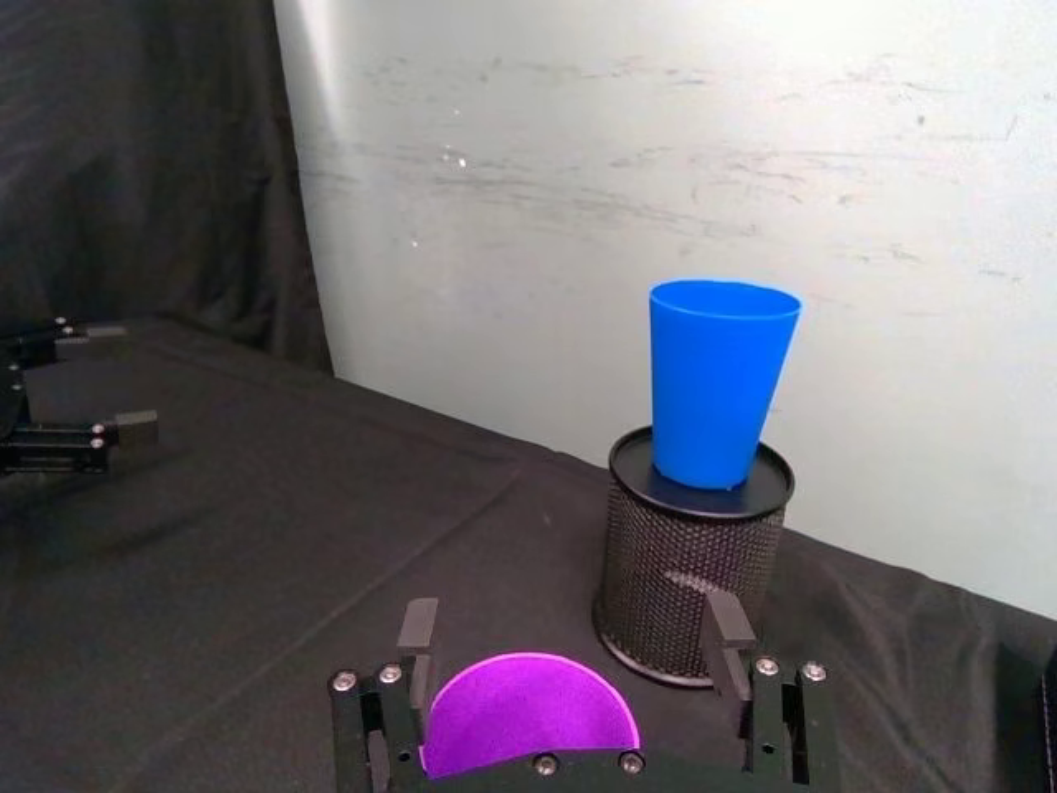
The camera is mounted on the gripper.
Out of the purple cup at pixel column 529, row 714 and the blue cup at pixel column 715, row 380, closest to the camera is the purple cup.
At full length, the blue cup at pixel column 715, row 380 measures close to 0.098 m.
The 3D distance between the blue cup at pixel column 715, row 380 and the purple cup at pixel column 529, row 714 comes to 0.143 m.
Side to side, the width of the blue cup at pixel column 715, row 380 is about 0.052 m.
